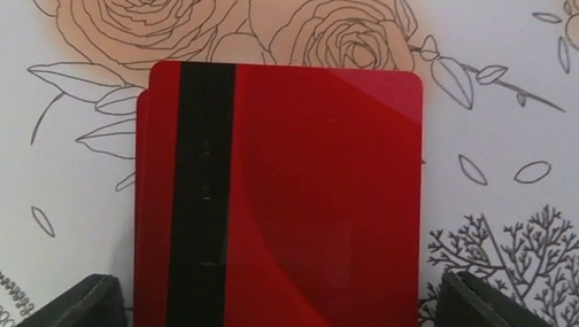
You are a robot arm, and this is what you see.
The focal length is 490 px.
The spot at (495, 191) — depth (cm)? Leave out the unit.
10.0

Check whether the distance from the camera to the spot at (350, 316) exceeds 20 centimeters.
No

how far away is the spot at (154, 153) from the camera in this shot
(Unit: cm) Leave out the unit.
9.2

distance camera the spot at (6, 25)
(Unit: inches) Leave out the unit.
3.8

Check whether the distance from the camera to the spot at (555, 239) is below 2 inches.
No

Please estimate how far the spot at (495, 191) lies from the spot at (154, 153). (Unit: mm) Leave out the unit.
67

